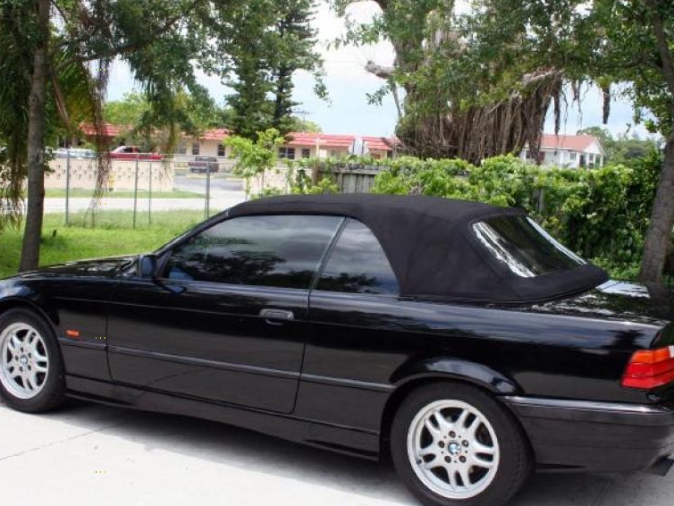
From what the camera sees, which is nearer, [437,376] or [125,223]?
[437,376]

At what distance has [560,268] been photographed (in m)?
4.60

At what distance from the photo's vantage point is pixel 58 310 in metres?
5.27

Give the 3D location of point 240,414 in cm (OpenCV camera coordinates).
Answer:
(-52, 87, 461)

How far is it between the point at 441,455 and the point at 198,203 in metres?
25.2

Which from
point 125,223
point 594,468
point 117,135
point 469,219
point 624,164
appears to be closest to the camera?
point 594,468

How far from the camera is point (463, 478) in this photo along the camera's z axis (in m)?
3.97

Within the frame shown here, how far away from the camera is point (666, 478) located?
4.52 meters

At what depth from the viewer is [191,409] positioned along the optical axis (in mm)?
4778

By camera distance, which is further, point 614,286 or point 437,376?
point 614,286

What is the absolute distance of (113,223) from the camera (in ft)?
61.6

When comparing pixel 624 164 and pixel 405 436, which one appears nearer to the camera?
pixel 405 436

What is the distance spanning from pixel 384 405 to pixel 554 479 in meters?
1.10

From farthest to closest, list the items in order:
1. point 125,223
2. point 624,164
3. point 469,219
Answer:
point 125,223, point 624,164, point 469,219

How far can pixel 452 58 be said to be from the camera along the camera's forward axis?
7.45 m

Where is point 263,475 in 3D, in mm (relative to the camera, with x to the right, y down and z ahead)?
(-390, 1179, 4512)

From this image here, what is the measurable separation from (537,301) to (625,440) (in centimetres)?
78

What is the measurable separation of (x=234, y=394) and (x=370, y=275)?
101cm

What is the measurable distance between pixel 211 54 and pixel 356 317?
6328 mm

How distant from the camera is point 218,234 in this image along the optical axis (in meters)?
4.93

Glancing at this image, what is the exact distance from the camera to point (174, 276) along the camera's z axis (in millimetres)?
4950

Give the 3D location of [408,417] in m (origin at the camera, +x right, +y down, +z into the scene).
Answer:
(0.35, 0.80, 4.09)

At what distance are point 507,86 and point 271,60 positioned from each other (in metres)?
3.36
